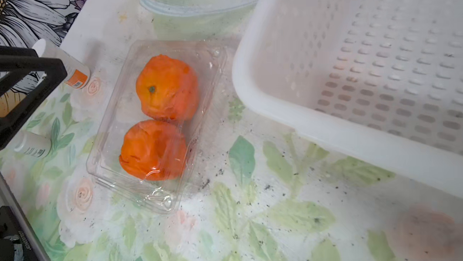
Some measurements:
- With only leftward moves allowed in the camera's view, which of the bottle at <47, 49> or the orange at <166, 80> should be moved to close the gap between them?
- the orange
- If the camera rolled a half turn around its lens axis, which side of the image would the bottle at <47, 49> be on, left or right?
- right
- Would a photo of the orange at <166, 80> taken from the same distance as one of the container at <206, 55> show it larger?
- no
